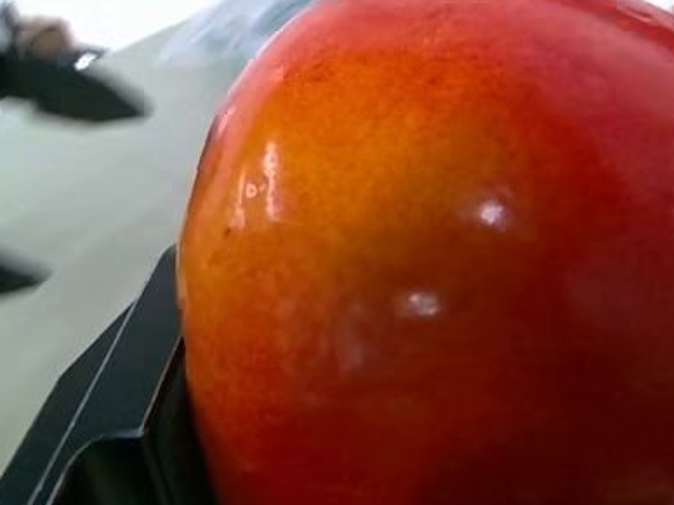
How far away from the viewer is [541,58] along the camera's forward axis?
55mm

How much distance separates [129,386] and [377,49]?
0.120 feet

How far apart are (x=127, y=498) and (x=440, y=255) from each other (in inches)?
1.34

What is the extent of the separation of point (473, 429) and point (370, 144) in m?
0.02

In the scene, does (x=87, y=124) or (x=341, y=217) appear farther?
(x=87, y=124)

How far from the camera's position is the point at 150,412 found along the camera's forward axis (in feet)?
0.20

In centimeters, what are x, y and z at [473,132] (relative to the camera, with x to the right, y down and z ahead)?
(1.1, -0.9, 5.2)

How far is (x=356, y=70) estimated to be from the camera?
0.06 metres

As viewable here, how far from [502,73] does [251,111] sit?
2.3 centimetres

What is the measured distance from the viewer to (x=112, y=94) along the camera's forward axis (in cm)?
24.7

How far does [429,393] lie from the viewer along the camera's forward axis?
0.173 ft

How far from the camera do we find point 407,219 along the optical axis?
0.05 m

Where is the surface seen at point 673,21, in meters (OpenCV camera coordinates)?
(0.033, -0.023, 0.063)

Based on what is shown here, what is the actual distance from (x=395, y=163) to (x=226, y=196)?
0.02 meters

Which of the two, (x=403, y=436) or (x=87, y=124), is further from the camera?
(x=87, y=124)

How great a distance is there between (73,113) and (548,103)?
22.9cm

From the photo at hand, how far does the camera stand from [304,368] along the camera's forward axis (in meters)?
0.06

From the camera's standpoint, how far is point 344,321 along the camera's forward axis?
0.05 meters

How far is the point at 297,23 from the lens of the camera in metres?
0.07

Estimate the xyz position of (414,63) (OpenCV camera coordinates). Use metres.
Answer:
(0.006, -0.016, 0.055)

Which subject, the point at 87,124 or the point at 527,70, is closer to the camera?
the point at 527,70
